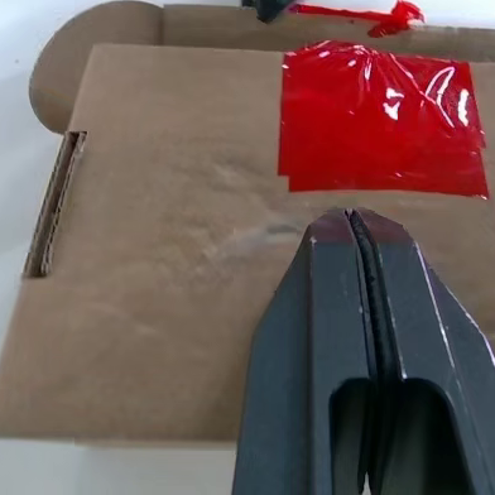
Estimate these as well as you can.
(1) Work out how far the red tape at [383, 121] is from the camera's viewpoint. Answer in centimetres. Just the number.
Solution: 11.9
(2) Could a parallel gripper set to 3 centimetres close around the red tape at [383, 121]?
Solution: Nope.
